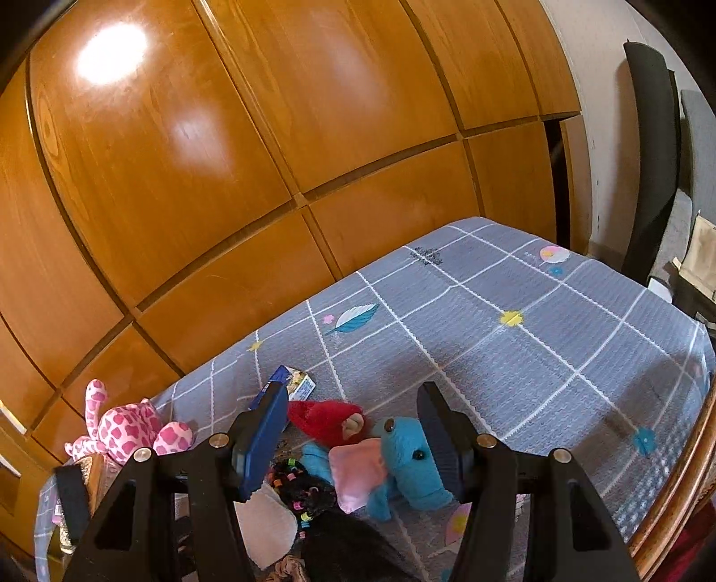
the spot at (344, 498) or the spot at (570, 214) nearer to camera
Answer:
The spot at (344, 498)
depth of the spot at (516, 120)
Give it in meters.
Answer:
0.482 m
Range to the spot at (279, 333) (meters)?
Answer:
0.429 m
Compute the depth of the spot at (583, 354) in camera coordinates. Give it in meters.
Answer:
0.200 m
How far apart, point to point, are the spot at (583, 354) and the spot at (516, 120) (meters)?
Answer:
0.632 m
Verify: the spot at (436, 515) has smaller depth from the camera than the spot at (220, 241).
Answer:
Yep
